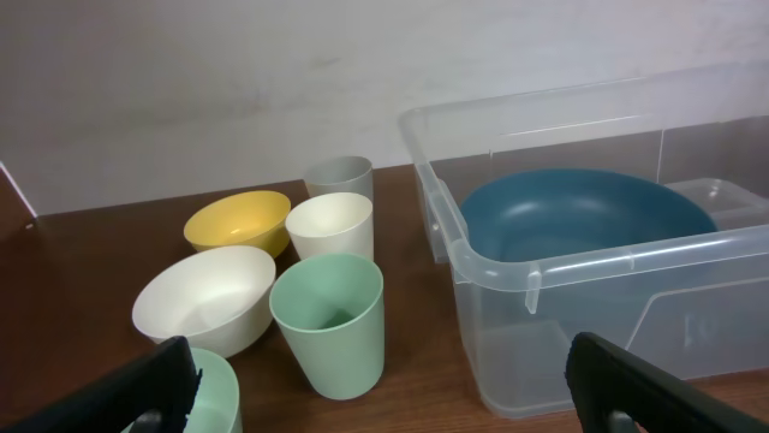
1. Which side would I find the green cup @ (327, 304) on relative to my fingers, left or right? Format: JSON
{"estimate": "left"}
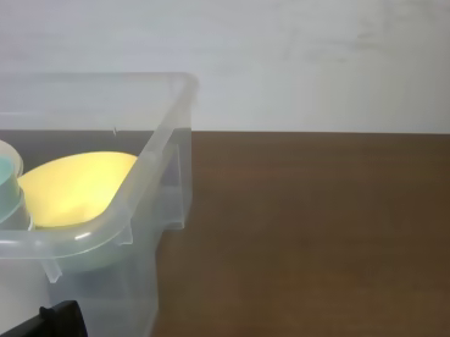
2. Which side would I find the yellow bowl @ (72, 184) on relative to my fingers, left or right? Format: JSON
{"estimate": "left"}
